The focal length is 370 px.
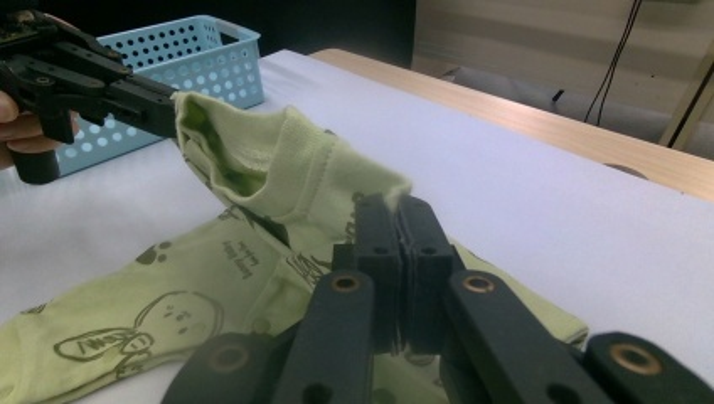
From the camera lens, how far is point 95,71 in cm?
22.1

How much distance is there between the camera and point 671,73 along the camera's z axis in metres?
1.10

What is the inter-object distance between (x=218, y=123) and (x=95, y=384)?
0.17 metres

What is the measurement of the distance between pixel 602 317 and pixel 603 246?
0.06m

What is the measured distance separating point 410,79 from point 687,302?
43.1 cm

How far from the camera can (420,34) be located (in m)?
1.66

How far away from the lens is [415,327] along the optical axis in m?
0.08

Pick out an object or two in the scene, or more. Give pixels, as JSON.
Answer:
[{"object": "basket", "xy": [169, 51]}, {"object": "ribbed waistband", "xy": [295, 169]}]

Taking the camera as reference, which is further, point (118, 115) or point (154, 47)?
point (154, 47)

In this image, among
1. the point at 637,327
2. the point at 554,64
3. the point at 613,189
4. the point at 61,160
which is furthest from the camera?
the point at 554,64

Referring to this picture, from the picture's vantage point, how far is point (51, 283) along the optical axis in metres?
0.27

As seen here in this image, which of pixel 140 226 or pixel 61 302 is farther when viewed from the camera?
pixel 140 226

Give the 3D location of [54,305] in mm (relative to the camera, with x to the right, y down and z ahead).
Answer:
(-203, 71, 244)

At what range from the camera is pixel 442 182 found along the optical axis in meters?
0.32

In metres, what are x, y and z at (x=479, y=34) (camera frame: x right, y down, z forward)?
(0.492, -0.667, 1.460)

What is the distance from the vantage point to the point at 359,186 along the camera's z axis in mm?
116

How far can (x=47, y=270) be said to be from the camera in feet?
0.93

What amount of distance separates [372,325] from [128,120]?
0.21 metres
